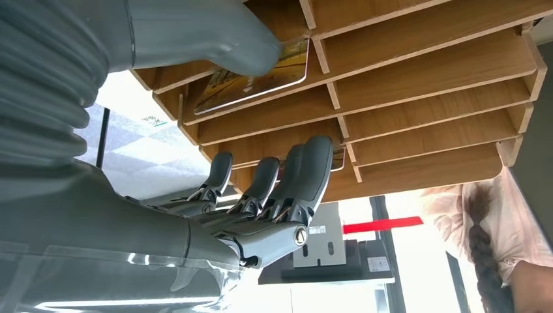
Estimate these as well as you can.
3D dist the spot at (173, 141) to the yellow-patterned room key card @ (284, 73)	89 inches
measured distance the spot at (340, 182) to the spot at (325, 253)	36 inches
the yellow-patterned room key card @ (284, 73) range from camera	5 inches
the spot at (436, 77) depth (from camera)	6 inches
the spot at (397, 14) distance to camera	5 inches
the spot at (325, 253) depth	42 inches
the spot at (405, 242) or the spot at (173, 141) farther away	the spot at (405, 242)
